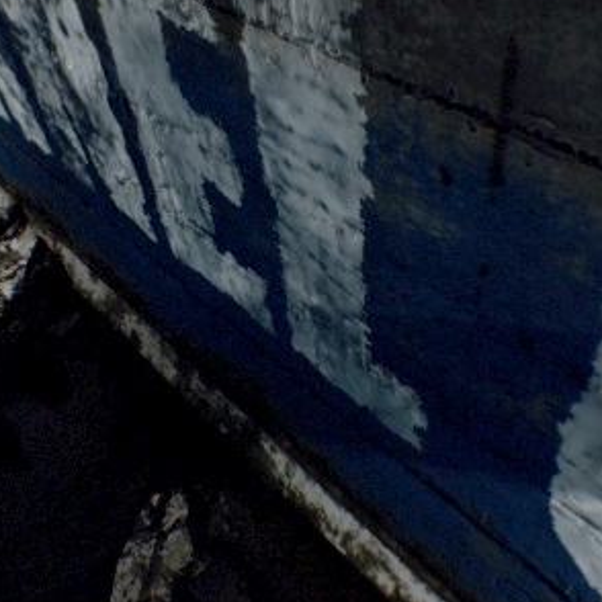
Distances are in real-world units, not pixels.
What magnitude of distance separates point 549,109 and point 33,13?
1.38 meters

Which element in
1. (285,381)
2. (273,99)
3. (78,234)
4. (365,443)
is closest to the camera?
(273,99)

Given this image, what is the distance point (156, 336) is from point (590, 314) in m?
1.88

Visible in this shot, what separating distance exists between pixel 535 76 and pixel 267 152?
1.86 feet

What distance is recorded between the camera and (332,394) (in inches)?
62.6

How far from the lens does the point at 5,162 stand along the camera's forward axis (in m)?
2.84

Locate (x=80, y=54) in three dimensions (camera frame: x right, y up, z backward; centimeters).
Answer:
(-52, 59, -149)

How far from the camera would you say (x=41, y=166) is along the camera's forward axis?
2.39m

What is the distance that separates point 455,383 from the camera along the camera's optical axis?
115 centimetres

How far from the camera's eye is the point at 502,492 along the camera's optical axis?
1261mm

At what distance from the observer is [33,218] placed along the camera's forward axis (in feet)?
9.67

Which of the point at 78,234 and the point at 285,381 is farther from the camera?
the point at 78,234

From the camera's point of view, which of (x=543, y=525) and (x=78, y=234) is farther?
(x=78, y=234)

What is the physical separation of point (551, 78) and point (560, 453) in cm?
62

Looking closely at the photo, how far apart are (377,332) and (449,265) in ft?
1.03

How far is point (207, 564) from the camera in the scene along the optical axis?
78.8 inches

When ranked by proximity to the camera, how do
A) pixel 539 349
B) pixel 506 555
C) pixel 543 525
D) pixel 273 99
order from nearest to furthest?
pixel 539 349, pixel 273 99, pixel 543 525, pixel 506 555

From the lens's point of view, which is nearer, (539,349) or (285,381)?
(539,349)

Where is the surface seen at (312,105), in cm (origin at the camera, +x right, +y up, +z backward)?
(2, 30, -96)

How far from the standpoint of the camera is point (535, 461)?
111 centimetres

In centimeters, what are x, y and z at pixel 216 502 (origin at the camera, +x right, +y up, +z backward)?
(-27, -62, -215)

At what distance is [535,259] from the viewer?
0.82 m

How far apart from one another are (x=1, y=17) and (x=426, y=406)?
5.08ft
